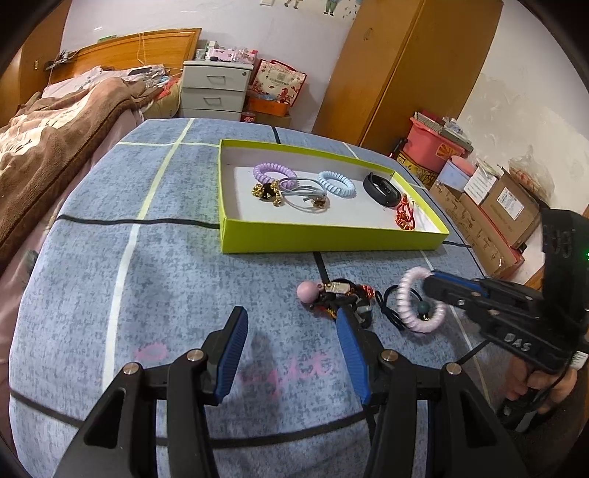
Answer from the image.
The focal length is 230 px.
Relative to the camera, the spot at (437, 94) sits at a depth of 79.6 cm.
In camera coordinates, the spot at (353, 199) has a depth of 27.7 cm.
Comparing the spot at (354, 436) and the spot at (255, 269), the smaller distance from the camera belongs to the spot at (354, 436).
